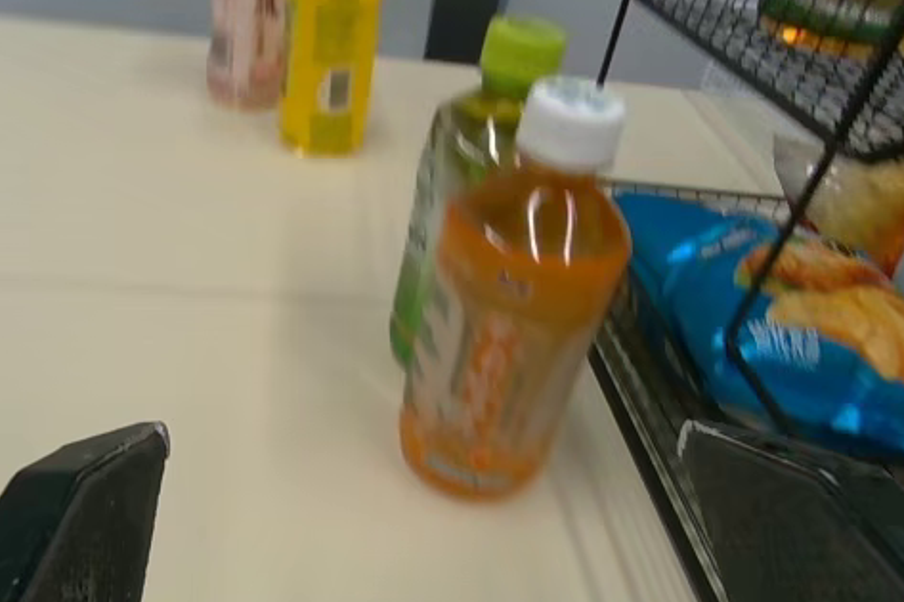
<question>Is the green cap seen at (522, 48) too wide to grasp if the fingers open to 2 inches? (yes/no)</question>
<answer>No</answer>
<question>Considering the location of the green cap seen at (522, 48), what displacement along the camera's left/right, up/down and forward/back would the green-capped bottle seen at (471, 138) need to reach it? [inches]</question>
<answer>0.6 to the right / 1.1 up / 0.7 back</answer>
